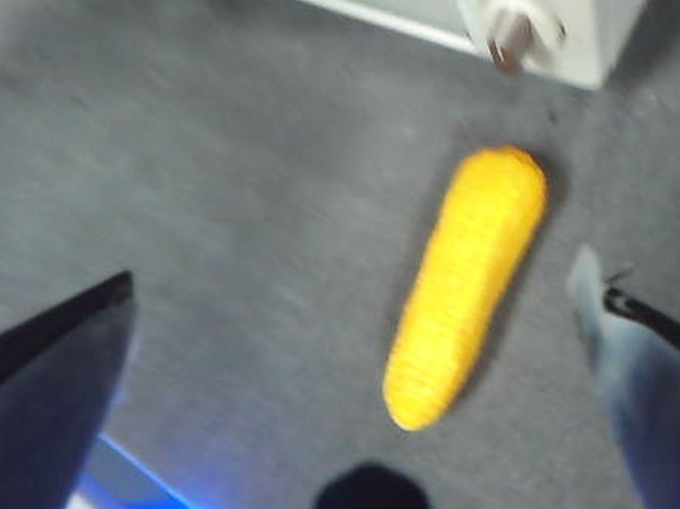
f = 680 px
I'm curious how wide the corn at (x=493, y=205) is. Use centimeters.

about 3.7 centimeters

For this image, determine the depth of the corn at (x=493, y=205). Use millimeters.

about 306 millimeters

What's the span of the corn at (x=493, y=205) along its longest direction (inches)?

about 5.3 inches

